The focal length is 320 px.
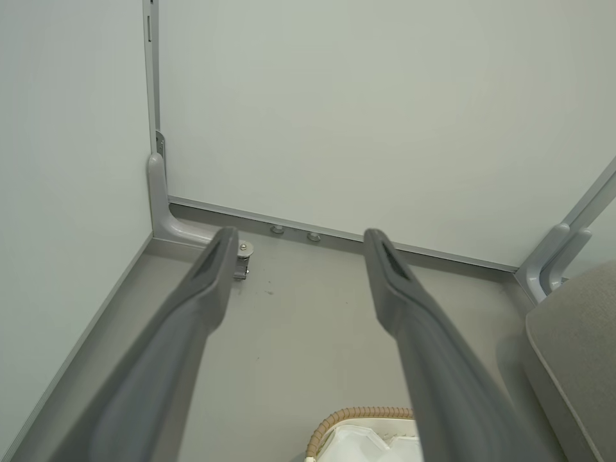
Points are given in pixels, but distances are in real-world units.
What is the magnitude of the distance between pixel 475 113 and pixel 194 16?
0.541 m

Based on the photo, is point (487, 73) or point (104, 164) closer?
point (104, 164)

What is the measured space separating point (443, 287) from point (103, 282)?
767 mm

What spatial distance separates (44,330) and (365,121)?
1.968 ft

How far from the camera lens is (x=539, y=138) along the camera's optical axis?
0.634m

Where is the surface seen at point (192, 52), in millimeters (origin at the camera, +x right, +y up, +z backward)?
(-207, 319, -533)

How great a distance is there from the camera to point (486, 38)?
52.5 cm

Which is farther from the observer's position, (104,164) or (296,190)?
(296,190)

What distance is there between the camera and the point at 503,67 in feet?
1.820

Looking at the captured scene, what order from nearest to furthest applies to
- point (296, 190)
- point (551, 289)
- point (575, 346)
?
point (575, 346)
point (296, 190)
point (551, 289)

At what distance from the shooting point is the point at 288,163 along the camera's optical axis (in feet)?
2.201

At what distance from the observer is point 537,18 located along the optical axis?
50.6cm

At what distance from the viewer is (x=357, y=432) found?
15.62 inches

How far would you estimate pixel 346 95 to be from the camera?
0.583 m

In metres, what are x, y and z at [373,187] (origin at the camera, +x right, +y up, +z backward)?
(0.147, 0.099, -0.707)

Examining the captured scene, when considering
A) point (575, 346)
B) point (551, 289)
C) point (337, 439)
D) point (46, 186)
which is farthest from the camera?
point (551, 289)

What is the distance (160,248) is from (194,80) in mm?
372

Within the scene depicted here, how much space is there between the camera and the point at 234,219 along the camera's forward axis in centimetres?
83.0

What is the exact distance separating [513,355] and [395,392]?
326 mm

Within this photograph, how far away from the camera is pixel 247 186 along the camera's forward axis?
706mm

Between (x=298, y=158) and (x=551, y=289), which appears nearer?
(x=298, y=158)

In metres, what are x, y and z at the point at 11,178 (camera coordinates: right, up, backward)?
(-0.258, 0.046, -0.249)

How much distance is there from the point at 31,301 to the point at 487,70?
0.756m
